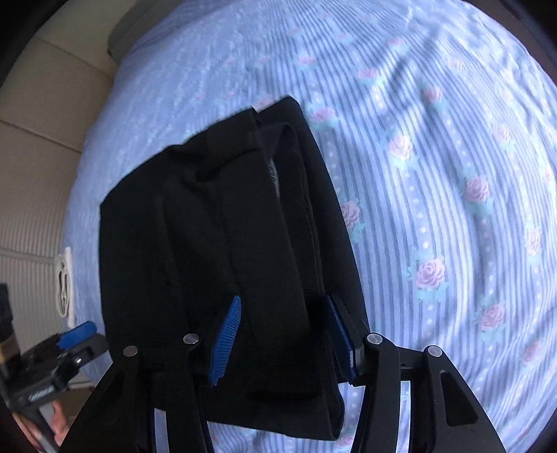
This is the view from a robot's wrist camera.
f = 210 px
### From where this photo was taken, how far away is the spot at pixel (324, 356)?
~111 mm

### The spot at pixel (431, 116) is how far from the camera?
~111 mm

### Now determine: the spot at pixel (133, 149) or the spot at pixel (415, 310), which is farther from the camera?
the spot at pixel (133, 149)

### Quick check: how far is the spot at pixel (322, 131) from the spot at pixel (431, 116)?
~88 mm

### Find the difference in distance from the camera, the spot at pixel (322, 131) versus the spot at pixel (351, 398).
~36 mm

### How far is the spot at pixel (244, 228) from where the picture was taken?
~132 mm

